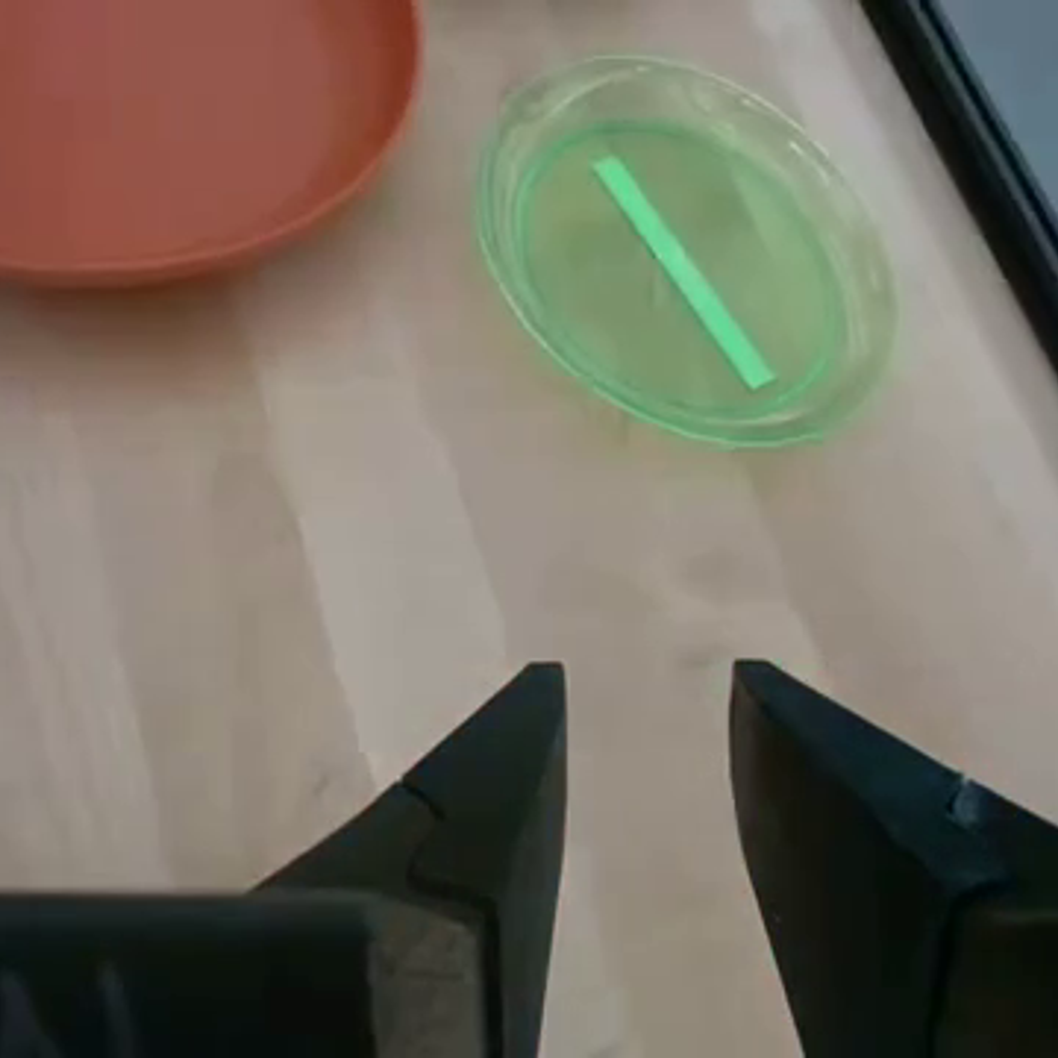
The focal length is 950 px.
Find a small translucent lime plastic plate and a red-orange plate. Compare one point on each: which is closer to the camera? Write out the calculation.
Small translucent lime plastic plate: pixel (680, 239), depth ~ 33.4 cm
Red-orange plate: pixel (66, 142), depth ~ 26.9 cm
Comparison: 26.9 < 33.4
Closer: red-orange plate
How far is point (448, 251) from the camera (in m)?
0.300
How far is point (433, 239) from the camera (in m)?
0.300
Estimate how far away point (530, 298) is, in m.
0.303
